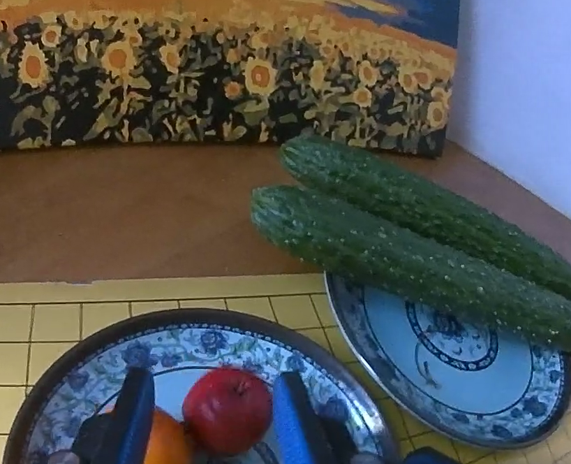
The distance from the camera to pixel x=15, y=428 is 114 millimeters.
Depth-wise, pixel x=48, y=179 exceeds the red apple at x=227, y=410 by 122 millimeters.
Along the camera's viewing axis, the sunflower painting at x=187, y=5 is 281 millimeters out.
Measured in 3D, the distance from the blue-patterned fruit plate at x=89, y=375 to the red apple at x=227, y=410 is 60 millimeters.
